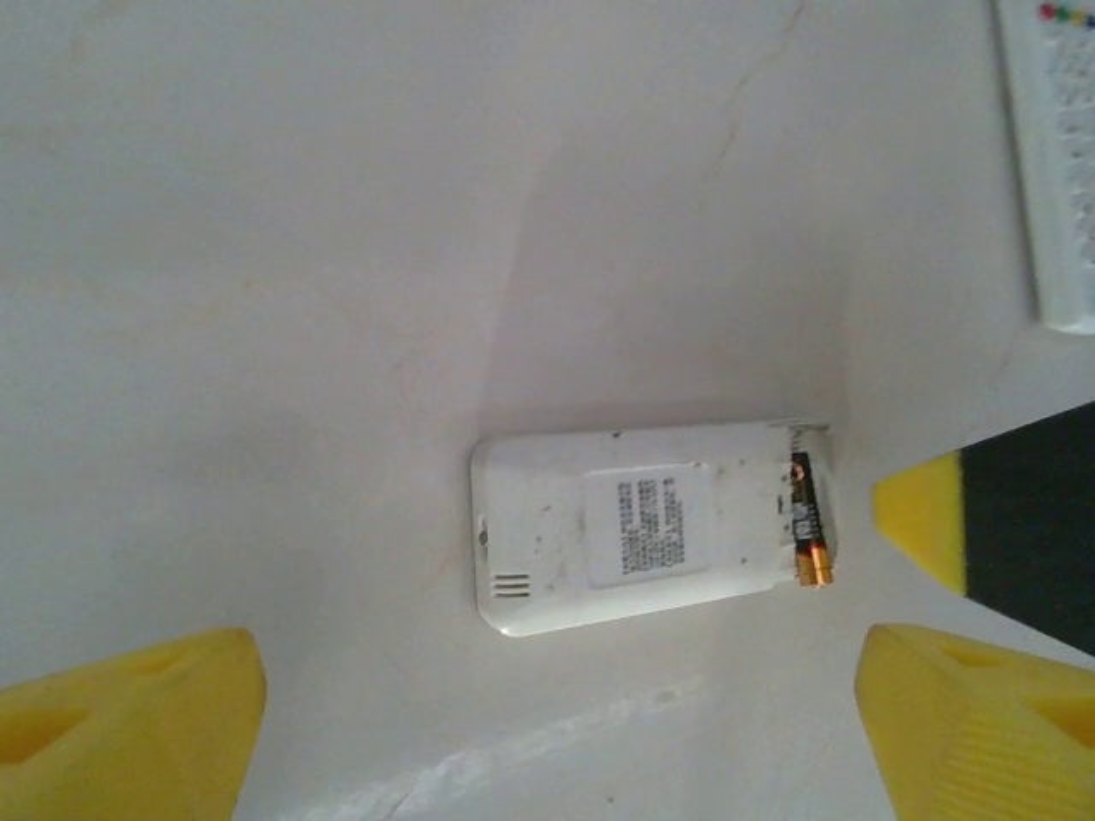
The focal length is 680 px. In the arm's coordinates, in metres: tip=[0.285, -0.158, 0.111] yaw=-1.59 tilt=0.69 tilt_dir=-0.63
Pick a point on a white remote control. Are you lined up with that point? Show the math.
White remote control: pixel (1047, 38)
Going straight down, the gripper lands at: (408, 575)
Gap right in the image ≈ 0.260 m
Gap up in the image ≈ 0.206 m
Image right, in the arm's axes = (cos(yaw), sin(yaw)) = (cos(-1.59), sin(-1.59)) = (-0.019, -1.000)
Image up, in the arm's axes = (-sin(yaw), cos(yaw)) = (1.000, -0.019)
Move = gap right × image right + gap up × image up = 0.260 × (-0.019, -1.000) + 0.206 × (1.000, -0.019) = (0.201, -0.264) m
Goal = tip + move = (0.285, -0.158) + (0.201, -0.264) = (0.486, -0.422) m
Length of the move = √(0.201² + (-0.264)²) = 0.332 m
Lined up (within 0.02 m)? 0.332 ≥ 0.02, so no
